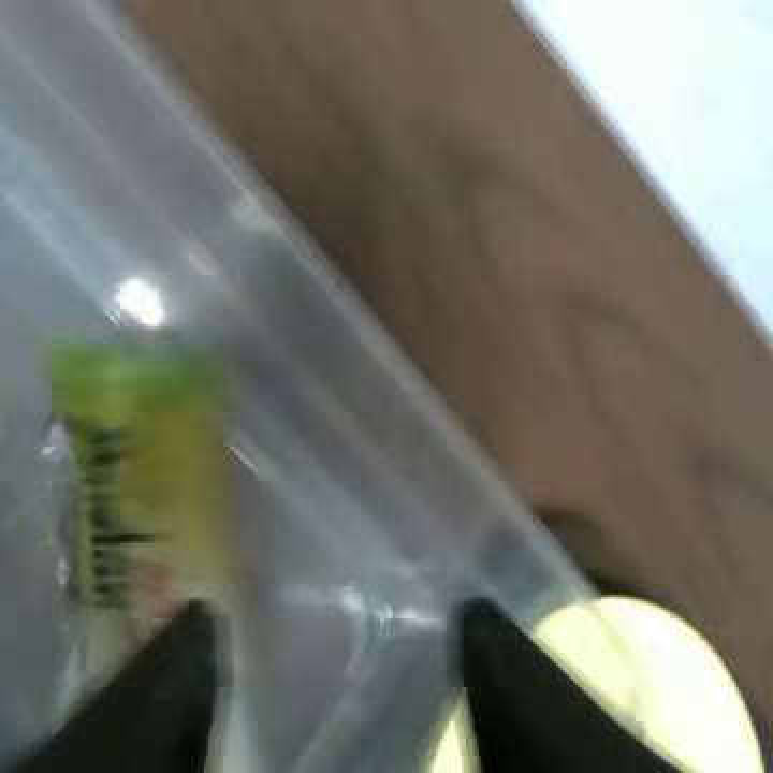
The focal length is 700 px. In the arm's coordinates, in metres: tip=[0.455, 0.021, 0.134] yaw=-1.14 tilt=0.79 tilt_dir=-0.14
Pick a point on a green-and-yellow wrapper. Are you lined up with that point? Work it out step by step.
Green-and-yellow wrapper: at (138, 484)
Going straight down, the gripper lands at: (116, 570)
Error right in the image ≈ 0.005 m
Error up in the image ≈ 0.026 m
Image right, in the arm's axes = (cos(yaw), sin(yaw)) = (cos(-1.14), sin(-1.14)) = (0.418, -0.909)
Image up, in the arm's axes = (-sin(yaw), cos(yaw)) = (0.909, 0.418)
Move = error right × image right + error up × image up = 0.005 × (0.418, -0.909) + 0.026 × (0.909, 0.418) = (0.026, 0.006) m
Goal = tip + move = (0.455, 0.021) + (0.026, 0.006) = (0.481, 0.027) m
Distance to move = √(0.026² + 0.006²) = 0.027 m
Lined up (within 0.02 m)? 0.027 ≥ 0.02, so no
